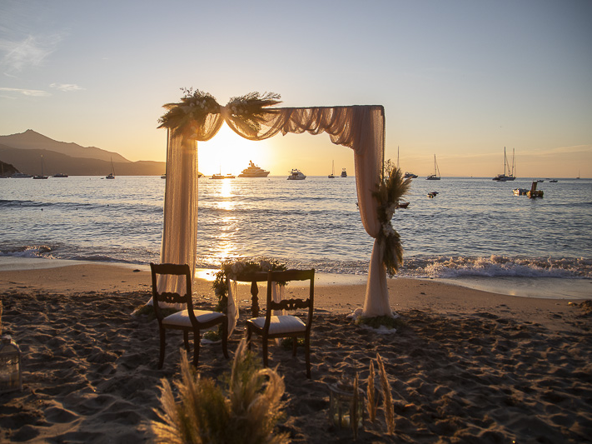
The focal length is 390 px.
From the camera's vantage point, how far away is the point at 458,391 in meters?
3.61

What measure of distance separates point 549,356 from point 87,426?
185 inches

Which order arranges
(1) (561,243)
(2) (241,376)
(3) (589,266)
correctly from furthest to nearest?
(1) (561,243), (3) (589,266), (2) (241,376)

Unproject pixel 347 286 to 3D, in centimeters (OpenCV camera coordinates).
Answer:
(112, 140, 849)

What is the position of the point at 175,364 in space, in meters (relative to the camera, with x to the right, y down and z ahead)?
(-1.29, 1.52, 4.08)

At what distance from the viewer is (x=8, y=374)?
10.7 feet

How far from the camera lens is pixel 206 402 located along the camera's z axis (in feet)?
5.15

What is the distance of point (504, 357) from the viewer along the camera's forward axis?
4417 millimetres

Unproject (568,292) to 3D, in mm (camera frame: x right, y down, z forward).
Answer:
(5533, 1440, 8090)

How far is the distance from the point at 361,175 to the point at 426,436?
3.50 metres

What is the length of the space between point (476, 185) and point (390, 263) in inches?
3312

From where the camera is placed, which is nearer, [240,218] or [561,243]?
[561,243]

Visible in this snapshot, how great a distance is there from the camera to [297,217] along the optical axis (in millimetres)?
25366

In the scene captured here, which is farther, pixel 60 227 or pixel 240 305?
pixel 60 227

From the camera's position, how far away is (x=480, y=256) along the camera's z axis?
12809mm

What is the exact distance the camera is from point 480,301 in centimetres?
719

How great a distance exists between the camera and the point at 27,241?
1433cm

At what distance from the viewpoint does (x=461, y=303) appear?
7065 mm

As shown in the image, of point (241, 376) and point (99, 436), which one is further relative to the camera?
point (99, 436)

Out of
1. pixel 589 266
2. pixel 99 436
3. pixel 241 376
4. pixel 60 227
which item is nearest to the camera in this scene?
pixel 241 376

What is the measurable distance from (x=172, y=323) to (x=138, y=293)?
323 cm

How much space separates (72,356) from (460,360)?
168 inches

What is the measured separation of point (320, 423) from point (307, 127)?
3818mm
